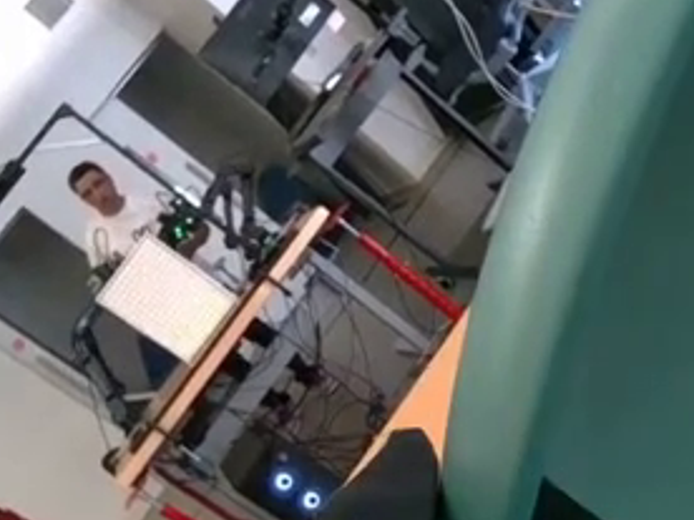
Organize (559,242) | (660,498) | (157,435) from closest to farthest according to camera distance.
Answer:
1. (559,242)
2. (660,498)
3. (157,435)

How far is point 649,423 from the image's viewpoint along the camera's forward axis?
0.128 meters

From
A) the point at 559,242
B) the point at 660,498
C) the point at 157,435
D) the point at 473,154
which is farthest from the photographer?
the point at 473,154

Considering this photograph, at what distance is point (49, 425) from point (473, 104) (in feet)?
10.718

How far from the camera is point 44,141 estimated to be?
348.6 centimetres

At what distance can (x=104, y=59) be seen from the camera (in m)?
5.122

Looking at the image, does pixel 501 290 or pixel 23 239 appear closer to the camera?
pixel 501 290

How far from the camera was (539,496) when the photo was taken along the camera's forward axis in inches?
3.25

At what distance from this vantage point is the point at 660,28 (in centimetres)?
6.9

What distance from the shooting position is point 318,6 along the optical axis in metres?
3.342

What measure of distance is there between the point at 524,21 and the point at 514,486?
437.3 centimetres

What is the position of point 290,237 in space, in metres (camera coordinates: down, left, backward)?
(-0.079, 0.213, -3.108)

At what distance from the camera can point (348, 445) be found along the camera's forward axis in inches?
128.99

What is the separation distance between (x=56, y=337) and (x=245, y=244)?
2.991 feet

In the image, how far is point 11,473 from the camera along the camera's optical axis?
5084 millimetres

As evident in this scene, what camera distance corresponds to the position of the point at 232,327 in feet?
9.805

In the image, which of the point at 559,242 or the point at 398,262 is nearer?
the point at 559,242

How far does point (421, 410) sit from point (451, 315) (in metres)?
2.012

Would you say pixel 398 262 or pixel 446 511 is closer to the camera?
pixel 446 511

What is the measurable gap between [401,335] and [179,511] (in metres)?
1.149

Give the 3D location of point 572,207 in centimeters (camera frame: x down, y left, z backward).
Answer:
(-0.4, -1.9, -6.8)

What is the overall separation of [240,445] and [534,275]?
302.4 centimetres

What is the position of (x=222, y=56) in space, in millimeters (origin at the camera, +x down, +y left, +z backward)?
(-815, 502, -3394)
